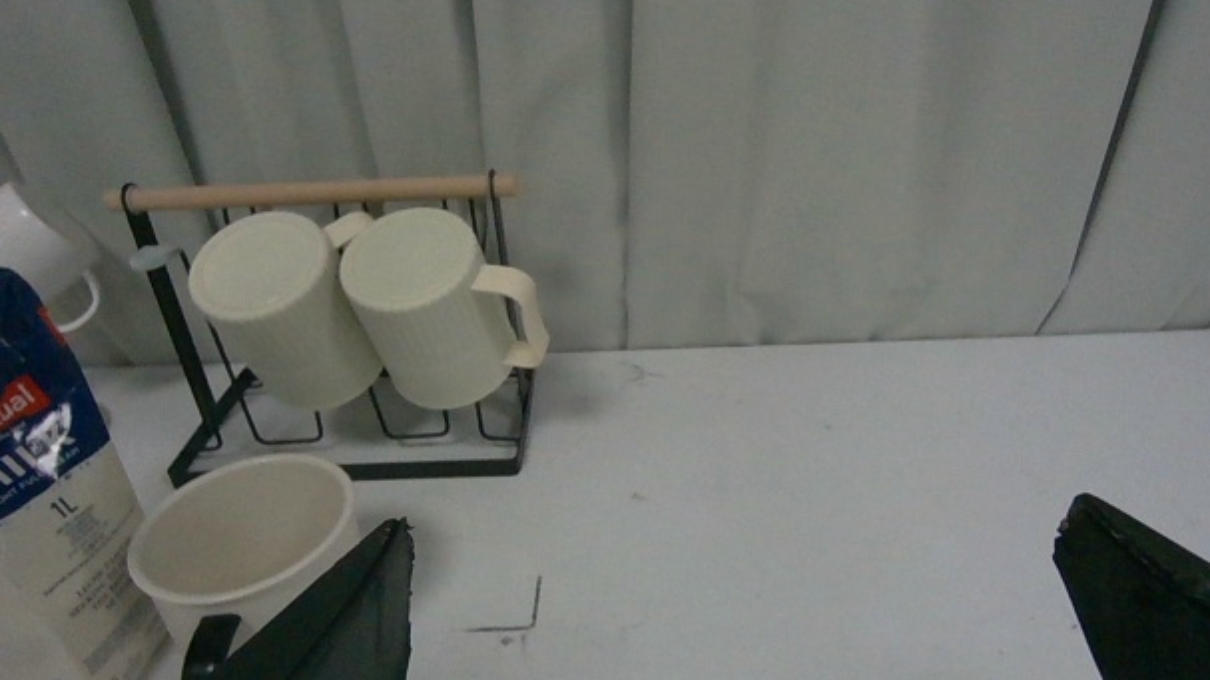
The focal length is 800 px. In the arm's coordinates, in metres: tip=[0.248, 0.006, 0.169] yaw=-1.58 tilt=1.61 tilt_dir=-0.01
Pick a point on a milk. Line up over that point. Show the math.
Milk: pixel (58, 539)
Where the gripper would land: below the picture
Error right in the picture ≈ -0.251 m
Error up in the picture ≈ 0.171 m
Picture right, in the arm's axes = (cos(yaw), sin(yaw)) = (cos(-1.58), sin(-1.58)) = (-0.009, -1.000)
Picture up, in the arm's axes = (-sin(yaw), cos(yaw)) = (1.000, -0.009)
Move = error right · picture right + error up · picture up = -0.251 · (-0.009, -1.000) + 0.171 · (1.000, -0.009) = (0.173, 0.249) m
New position = tip + move = (0.248, 0.006) + (0.173, 0.249) = (0.421, 0.255) m
Length of the move = √(0.173² + 0.249²) = 0.303 m
Lined up before the move (within 0.02 m)? 0.303 ≥ 0.02, so no
